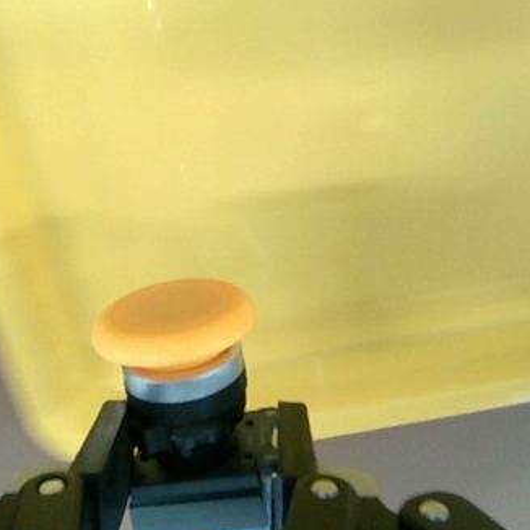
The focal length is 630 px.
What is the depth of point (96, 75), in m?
0.245
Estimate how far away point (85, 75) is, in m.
0.245
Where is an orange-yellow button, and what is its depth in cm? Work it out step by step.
Position in the image: (171, 327)
Opposite edges: (96, 325), (251, 325)
Apparent span = 251 - 96 = 155 px
Actual span: about 3.8 cm
Distance from the camera = focal length * actual span / apparent span = 630 * 3.8 / 155 = 15.4 cm
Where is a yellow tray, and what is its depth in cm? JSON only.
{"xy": [417, 77], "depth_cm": 25.2}
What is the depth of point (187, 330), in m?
0.144
